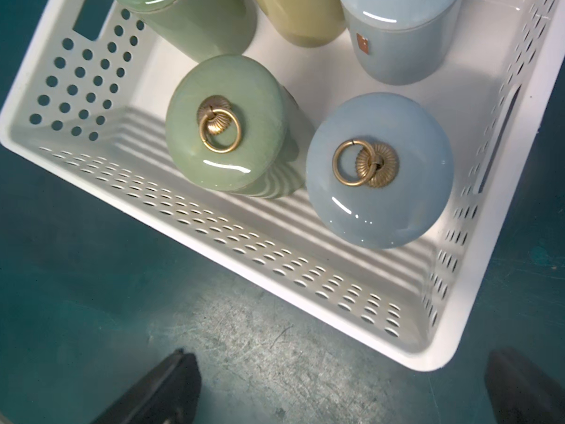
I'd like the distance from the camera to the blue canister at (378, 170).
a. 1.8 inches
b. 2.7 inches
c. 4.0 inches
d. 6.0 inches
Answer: d. 6.0 inches
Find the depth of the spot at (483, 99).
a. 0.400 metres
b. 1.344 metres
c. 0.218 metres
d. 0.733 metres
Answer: c. 0.218 metres
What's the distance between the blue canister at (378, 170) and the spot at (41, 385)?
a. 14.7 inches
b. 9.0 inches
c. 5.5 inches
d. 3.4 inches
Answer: a. 14.7 inches
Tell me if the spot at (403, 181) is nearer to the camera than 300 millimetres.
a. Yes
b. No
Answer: a. Yes
